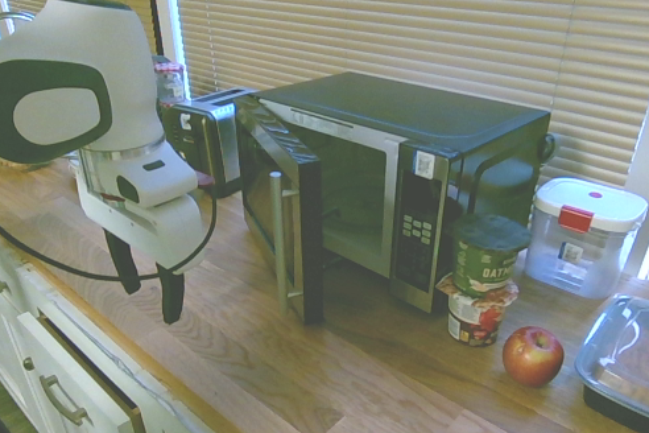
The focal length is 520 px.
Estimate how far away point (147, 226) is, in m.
0.54
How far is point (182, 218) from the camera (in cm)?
52.1
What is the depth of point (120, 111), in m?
0.49
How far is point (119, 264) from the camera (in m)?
0.65
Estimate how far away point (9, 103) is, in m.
0.40
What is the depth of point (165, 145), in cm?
54.6
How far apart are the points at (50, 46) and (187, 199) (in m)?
0.17
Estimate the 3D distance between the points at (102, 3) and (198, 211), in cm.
20.2
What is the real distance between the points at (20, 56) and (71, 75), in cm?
3.7
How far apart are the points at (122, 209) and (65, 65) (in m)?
0.18
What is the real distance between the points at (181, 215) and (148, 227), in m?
0.05
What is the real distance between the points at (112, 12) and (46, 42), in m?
0.06
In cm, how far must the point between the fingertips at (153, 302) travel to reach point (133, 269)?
5.0
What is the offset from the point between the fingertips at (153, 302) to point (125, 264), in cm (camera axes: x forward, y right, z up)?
-0.3, -3.3, 4.8
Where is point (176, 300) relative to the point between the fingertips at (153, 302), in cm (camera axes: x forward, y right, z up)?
-4.4, 4.1, 0.8
